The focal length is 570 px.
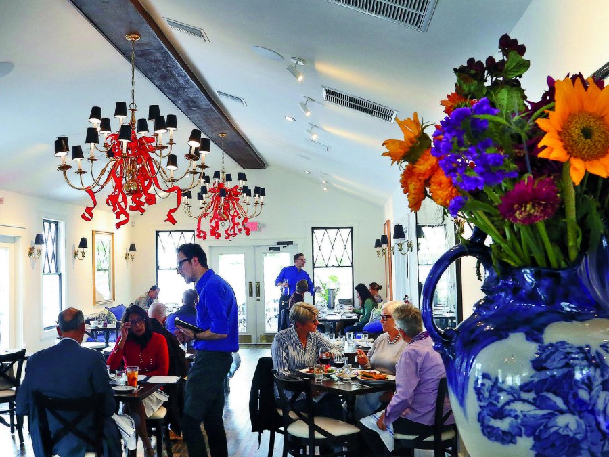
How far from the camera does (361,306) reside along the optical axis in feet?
32.7

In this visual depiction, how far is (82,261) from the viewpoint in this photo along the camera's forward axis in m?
11.5

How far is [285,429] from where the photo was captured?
170 inches

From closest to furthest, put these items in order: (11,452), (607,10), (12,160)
1. (607,10)
2. (11,452)
3. (12,160)

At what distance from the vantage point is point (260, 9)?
3.66m

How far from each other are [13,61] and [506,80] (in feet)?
19.1

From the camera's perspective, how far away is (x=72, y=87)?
6.83m

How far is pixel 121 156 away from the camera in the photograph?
13.5 feet

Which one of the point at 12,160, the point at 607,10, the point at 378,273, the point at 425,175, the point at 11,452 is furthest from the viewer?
the point at 378,273

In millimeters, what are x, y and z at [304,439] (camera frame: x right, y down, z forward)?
(-2, 1542, 4189)

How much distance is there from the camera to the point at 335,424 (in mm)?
4289

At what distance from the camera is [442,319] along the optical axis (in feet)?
15.6

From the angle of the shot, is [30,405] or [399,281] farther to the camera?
[399,281]

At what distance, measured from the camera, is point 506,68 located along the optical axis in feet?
3.17

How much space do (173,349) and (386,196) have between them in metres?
5.86

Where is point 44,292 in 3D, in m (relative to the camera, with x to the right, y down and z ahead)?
(-4.62, 1.13, 10.33)

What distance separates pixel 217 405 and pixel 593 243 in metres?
3.88

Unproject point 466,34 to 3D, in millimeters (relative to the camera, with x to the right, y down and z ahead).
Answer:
(774, -924, 2720)

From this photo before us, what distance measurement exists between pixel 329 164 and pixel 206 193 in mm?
2050

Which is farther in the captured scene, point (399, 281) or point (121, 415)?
point (399, 281)

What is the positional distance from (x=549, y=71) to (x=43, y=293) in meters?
9.95

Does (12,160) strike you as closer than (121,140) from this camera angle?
No

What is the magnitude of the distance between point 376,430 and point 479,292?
1.24 metres
